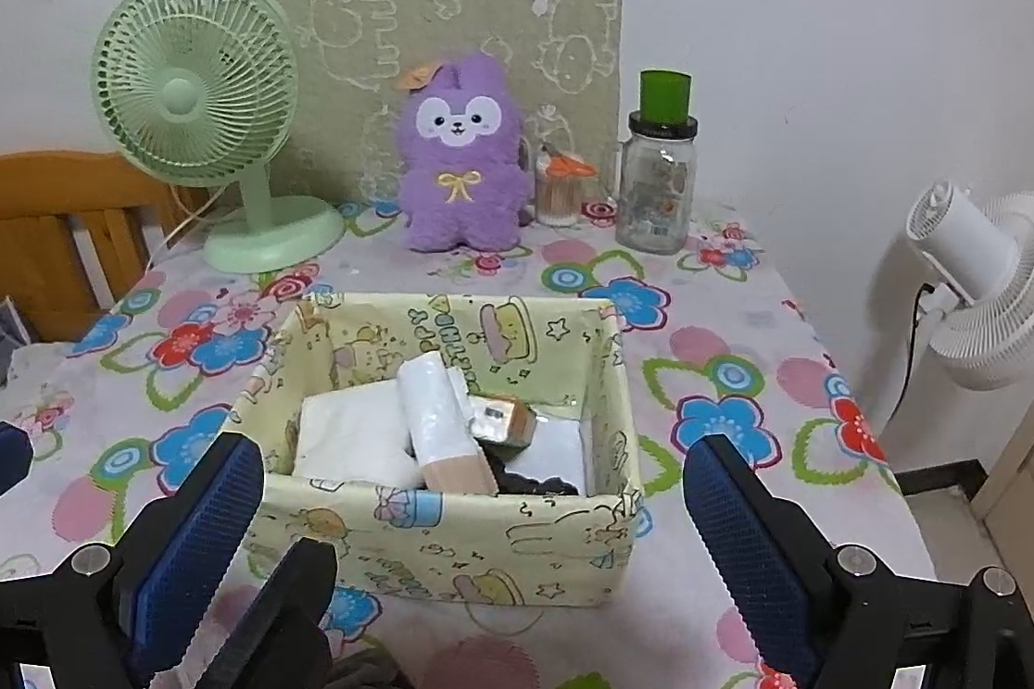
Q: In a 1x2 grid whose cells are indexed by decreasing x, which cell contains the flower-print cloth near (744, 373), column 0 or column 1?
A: column 0
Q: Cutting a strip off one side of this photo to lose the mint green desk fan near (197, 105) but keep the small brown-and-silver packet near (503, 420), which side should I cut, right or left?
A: left
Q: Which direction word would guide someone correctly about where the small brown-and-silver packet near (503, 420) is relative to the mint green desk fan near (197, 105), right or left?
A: right
